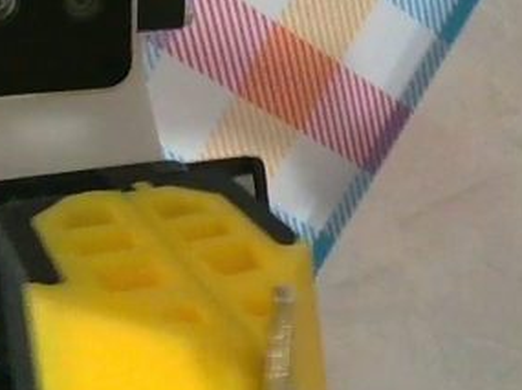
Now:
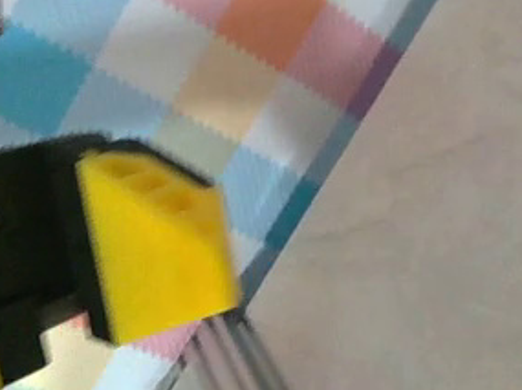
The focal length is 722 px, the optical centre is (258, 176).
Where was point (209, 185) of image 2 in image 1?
moved
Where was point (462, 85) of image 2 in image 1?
[466, 136]
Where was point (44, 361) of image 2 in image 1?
moved
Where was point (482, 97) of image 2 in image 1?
[484, 146]
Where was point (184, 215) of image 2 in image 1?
moved
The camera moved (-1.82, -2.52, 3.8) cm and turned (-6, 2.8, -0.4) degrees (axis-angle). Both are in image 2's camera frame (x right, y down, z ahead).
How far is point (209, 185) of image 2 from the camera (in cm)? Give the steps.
Match in image 1: it moved, so can't triangulate
Depth: about 20.3 cm
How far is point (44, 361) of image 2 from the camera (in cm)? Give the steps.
Match in image 1: it moved, so can't triangulate
Depth: about 21.9 cm
